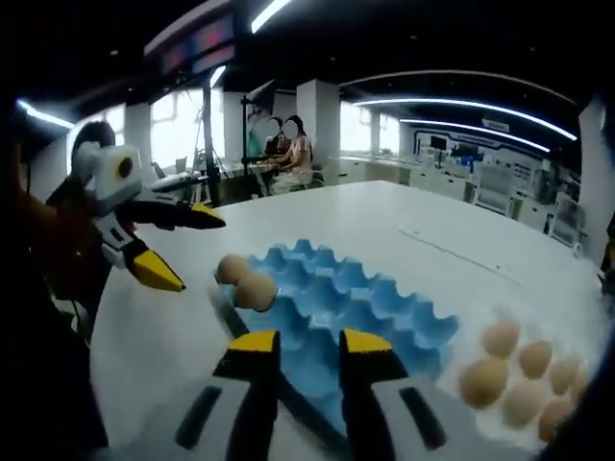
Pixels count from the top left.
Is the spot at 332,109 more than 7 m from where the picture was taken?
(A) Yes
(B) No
B
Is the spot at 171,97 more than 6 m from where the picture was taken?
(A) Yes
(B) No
B
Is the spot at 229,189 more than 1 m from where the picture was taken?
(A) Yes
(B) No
A
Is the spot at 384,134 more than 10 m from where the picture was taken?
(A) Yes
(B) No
B
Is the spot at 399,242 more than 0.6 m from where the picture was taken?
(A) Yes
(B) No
B
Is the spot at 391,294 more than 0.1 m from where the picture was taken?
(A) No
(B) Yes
B
